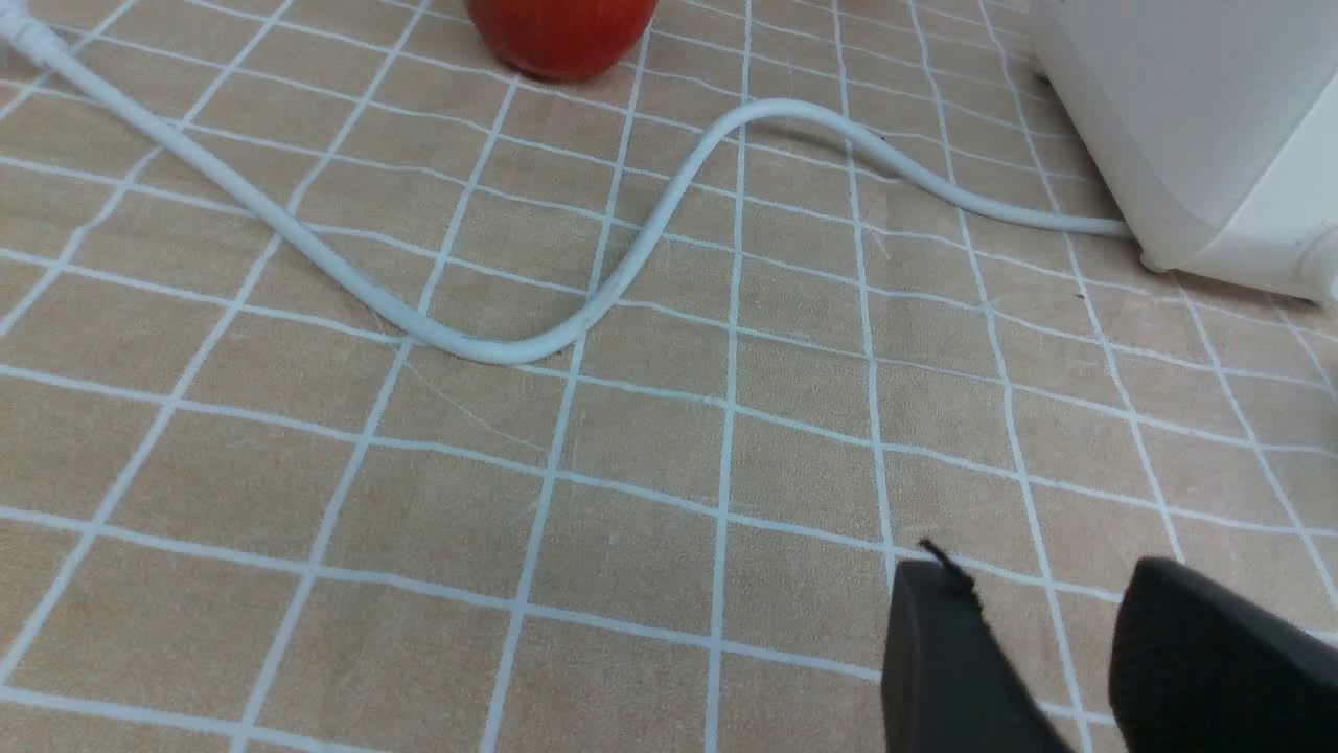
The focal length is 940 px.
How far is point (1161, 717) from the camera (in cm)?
10.8
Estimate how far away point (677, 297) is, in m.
0.300
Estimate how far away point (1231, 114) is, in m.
0.354
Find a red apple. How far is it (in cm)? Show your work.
Pixel: (559, 38)
Edges: (484, 40), (636, 40)
Span in the image = 636 - 484 = 152 px
Actual span ~ 5.8 cm
Depth = focal length * actual span / span in the image = 940 * 5.8 / 152 = 35.9 cm
